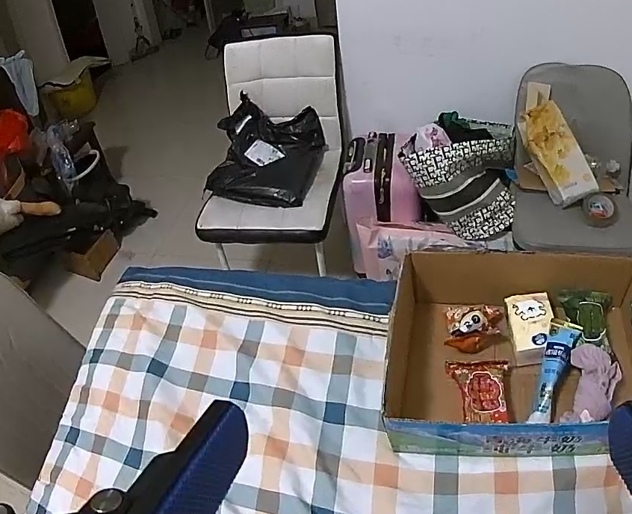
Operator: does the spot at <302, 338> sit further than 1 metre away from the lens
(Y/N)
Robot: N
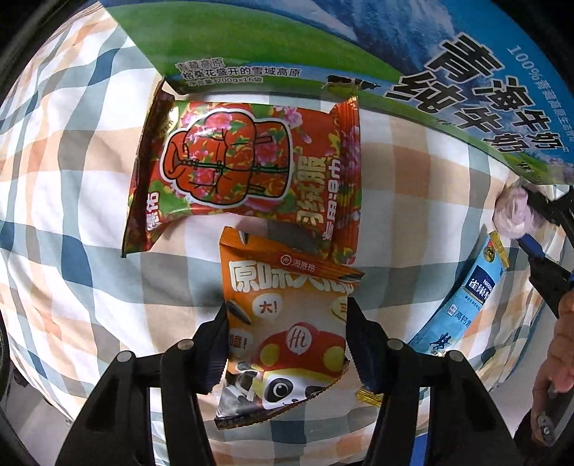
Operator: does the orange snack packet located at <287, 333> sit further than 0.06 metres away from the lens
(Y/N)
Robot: Y
